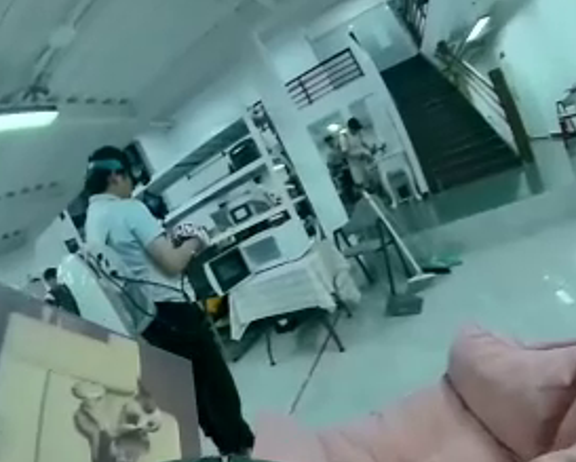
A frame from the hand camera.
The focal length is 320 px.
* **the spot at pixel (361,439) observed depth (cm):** 68
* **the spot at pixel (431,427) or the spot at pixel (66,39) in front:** spot at pixel (431,427)
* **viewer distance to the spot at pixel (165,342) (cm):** 111
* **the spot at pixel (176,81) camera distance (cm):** 330
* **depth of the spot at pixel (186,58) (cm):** 317
